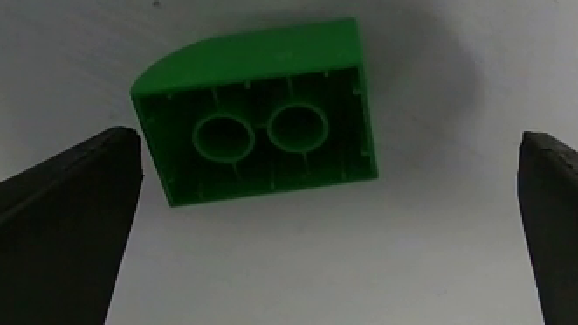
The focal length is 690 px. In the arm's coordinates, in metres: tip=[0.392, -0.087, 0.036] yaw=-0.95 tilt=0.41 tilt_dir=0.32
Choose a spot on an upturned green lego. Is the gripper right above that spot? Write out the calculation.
Upturned green lego: at (262, 133)
Going straight down, the gripper lands at: (324, 140)
Offset right in the picture ~ -0.014 m
Offset up in the picture ~ 0.000 m
Picture right, in the arm's axes = (cos(yaw), sin(yaw)) = (cos(-0.95), sin(-0.95)) = (0.582, -0.813)
Picture up, in the arm's axes = (-sin(yaw), cos(yaw)) = (0.813, 0.582)
Move = offset right * picture right + offset up * picture up = -0.014 * (0.582, -0.813) + 0.000 * (0.813, 0.582) = (-0.008, 0.011) m
Target = tip + move = (0.392, -0.087) + (-0.008, 0.011) = (0.384, -0.076) m
Distance to move = sqrt((-0.008)**2 + 0.011**2) = 0.014 m
Lined up (within 0.02 m)? 0.014 < 0.02, so yes
